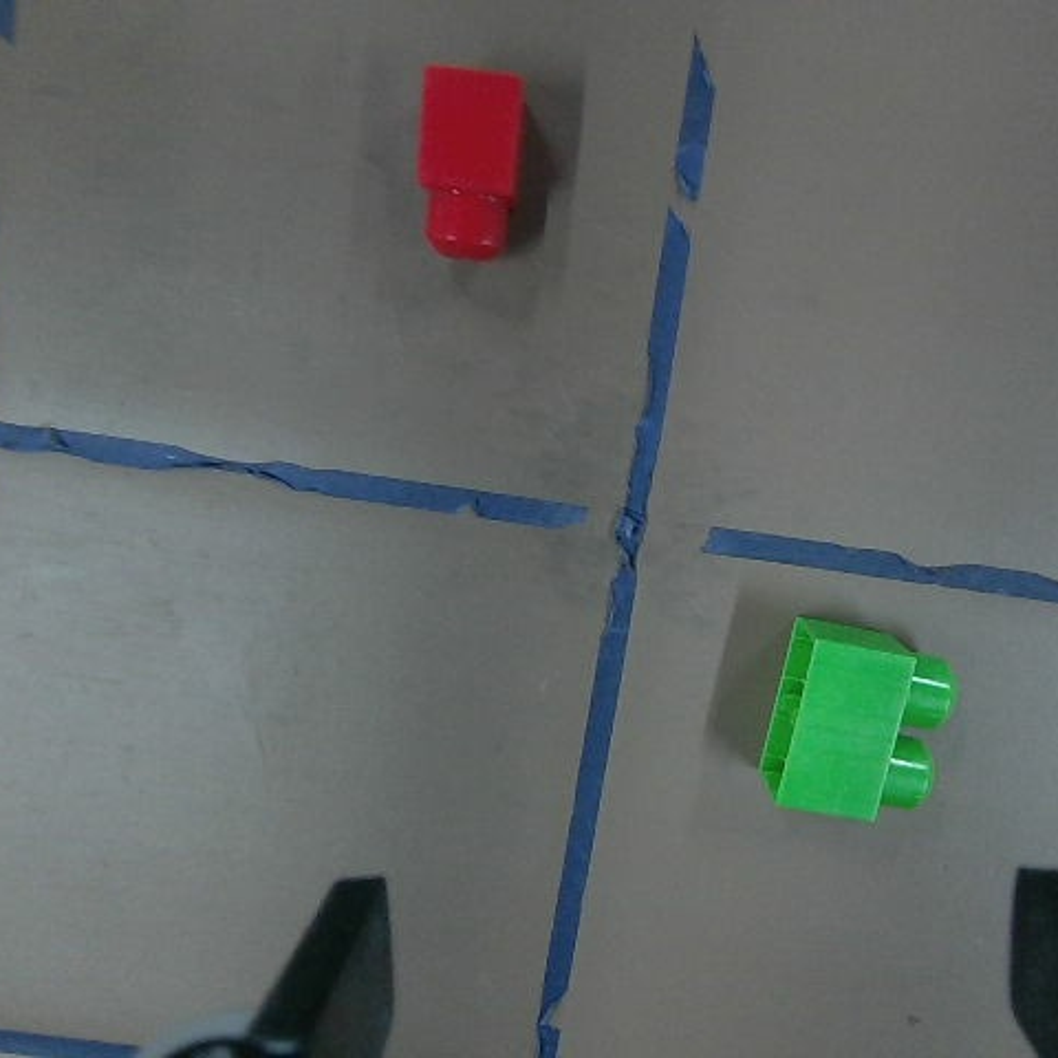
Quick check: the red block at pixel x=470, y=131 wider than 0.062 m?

no

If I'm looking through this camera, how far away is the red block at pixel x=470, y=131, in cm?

The red block at pixel x=470, y=131 sits about 32.4 cm away.

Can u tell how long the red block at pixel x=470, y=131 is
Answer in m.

It's 0.057 m long.

